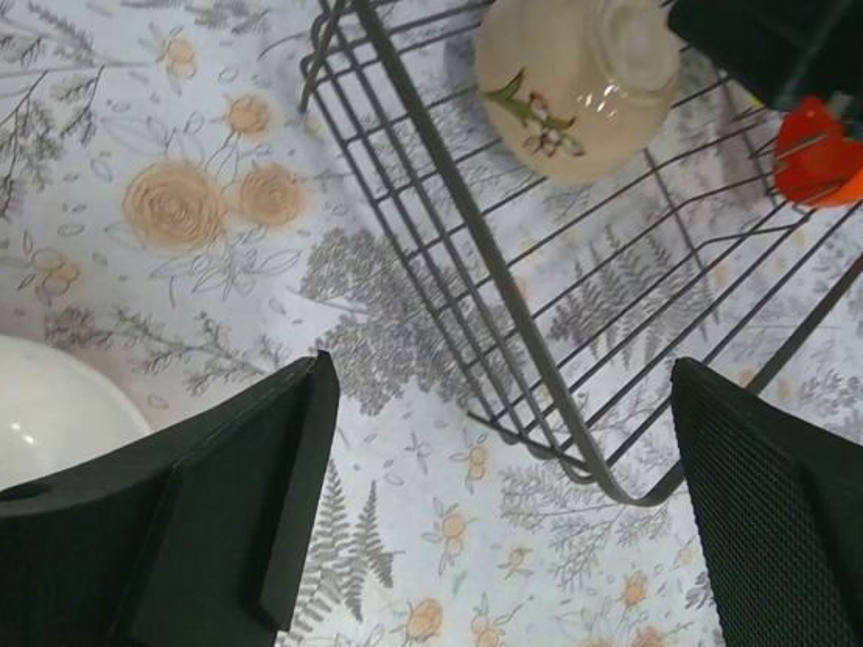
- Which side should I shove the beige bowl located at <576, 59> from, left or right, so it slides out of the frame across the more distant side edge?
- Right.
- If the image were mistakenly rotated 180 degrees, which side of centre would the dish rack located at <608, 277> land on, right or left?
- Left.
